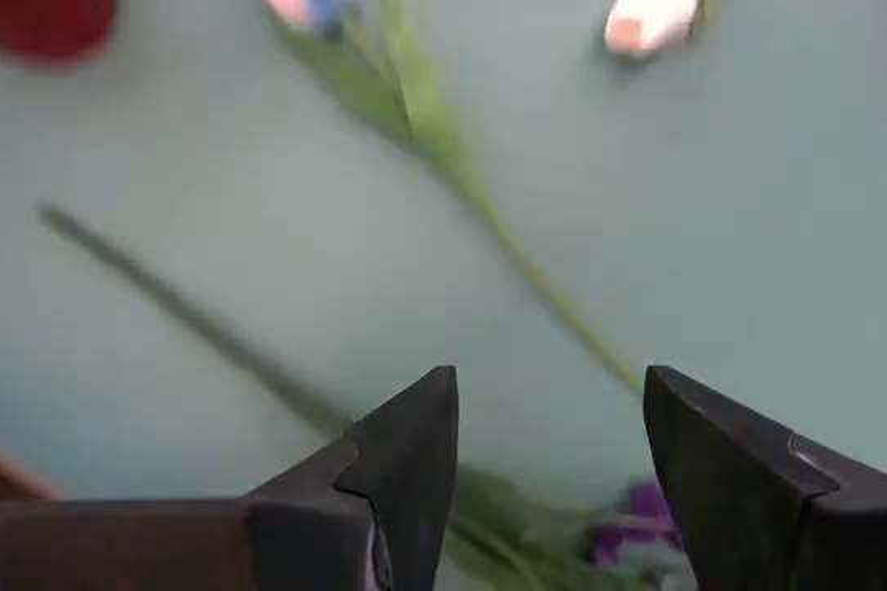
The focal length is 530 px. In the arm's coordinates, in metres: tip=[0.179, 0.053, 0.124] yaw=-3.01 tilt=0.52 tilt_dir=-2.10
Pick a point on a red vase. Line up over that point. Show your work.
Red vase: at (43, 30)
Going straight down, the gripper lands at: (434, 361)
Error right in the picture ~ -0.136 m
Error up in the picture ~ 0.116 m
Picture right, in the arm's axes = (cos(yaw), sin(yaw)) = (cos(-3.01), sin(-3.01)) = (-0.991, -0.131)
Picture up, in the arm's axes = (-sin(yaw), cos(yaw)) = (0.131, -0.991)
Move = error right * picture right + error up * picture up = -0.136 * (-0.991, -0.131) + 0.116 * (0.131, -0.991) = (0.150, -0.097) m
Target = tip + move = (0.179, 0.053) + (0.150, -0.097) = (0.329, -0.044) m
Length of the move = sqrt(0.150**2 + (-0.097)**2) = 0.179 m
Lined up before moving (within 0.02 m)? 0.179 >= 0.02, so no
